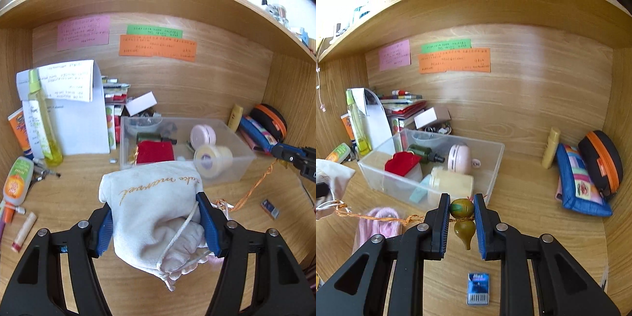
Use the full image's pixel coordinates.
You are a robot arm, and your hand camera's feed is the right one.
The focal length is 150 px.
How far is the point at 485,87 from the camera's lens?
0.347m

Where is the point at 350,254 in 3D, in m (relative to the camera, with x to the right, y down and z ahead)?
(-0.200, 0.161, 0.144)

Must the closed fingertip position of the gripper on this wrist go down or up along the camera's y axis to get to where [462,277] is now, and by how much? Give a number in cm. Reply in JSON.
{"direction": "down", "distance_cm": 12.0}

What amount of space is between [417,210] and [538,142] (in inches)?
13.12

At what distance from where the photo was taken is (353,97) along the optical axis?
0.302m

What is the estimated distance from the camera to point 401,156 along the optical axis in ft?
0.981

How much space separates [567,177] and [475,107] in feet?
0.914

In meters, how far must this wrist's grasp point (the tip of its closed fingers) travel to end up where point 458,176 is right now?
0.112

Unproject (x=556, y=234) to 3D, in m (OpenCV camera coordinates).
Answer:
(0.146, 0.128, 0.206)

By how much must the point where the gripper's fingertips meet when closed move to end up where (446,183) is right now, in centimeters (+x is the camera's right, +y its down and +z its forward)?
(-3.1, -0.1, 9.4)

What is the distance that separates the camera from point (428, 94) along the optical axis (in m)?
0.402

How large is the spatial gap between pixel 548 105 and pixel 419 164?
0.330 m

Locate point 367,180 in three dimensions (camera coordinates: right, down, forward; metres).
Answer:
(-0.226, 0.049, 0.261)

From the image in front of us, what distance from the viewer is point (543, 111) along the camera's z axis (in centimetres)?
33.2

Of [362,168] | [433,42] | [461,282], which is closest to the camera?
[461,282]

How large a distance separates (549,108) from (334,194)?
1.458 ft

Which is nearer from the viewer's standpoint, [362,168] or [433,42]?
[362,168]

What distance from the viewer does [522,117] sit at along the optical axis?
35.8cm

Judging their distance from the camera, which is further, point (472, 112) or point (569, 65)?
point (472, 112)

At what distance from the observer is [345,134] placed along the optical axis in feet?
1.266

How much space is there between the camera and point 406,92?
392 mm

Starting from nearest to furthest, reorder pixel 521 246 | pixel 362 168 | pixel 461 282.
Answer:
pixel 521 246, pixel 461 282, pixel 362 168

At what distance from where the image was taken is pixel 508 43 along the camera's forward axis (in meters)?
0.267

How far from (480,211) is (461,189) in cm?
13.8

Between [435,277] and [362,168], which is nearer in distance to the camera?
[435,277]

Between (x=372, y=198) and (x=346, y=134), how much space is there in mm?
325

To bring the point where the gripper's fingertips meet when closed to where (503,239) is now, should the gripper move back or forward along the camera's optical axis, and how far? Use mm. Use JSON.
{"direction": "back", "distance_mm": 59}
